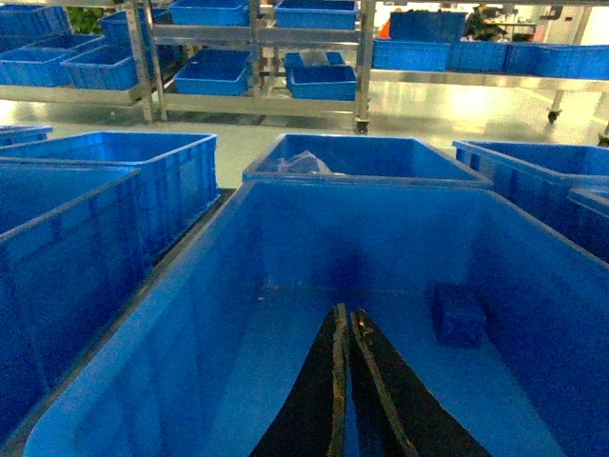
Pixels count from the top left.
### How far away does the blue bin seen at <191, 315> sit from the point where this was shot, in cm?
around 26.1 cm

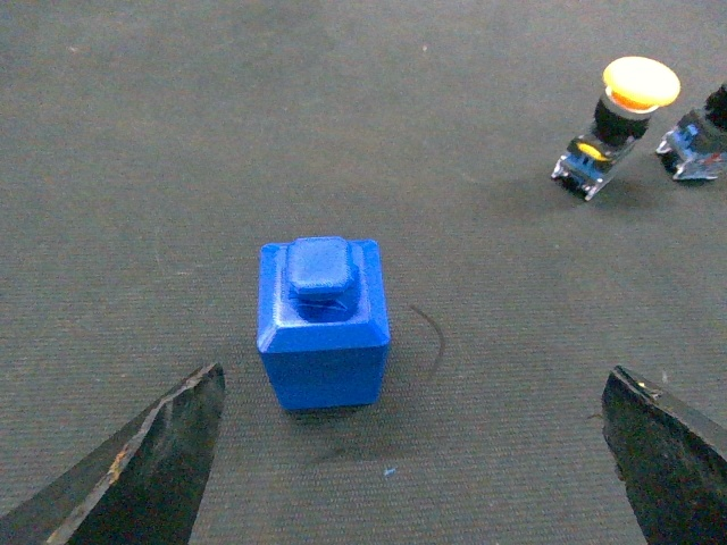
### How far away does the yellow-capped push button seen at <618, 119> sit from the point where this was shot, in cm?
around 25.9 cm

